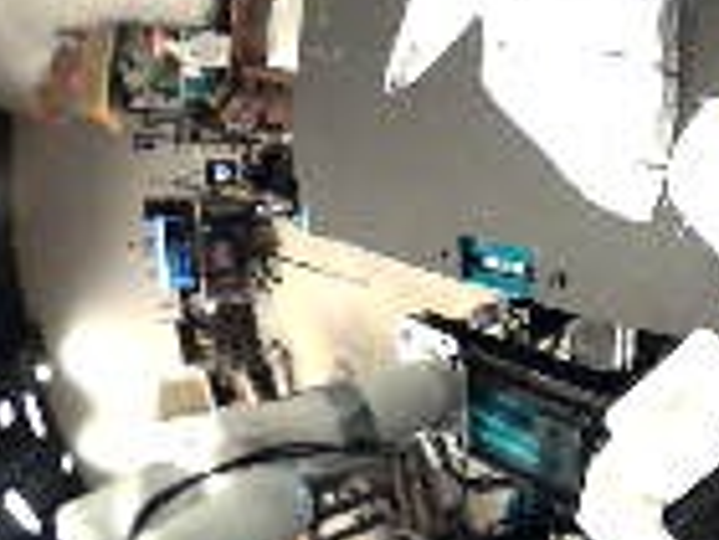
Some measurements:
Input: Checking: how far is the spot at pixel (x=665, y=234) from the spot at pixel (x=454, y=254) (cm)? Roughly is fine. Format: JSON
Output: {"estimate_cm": 20}
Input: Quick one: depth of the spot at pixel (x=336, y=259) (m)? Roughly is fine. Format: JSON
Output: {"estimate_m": 2.81}
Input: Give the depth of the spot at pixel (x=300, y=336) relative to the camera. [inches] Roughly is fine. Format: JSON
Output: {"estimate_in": 150}
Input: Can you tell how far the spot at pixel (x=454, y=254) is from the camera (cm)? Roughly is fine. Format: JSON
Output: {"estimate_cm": 36}
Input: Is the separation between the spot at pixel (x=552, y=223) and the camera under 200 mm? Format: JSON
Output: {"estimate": false}
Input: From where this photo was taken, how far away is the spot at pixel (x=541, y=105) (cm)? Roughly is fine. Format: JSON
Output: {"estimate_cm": 22}
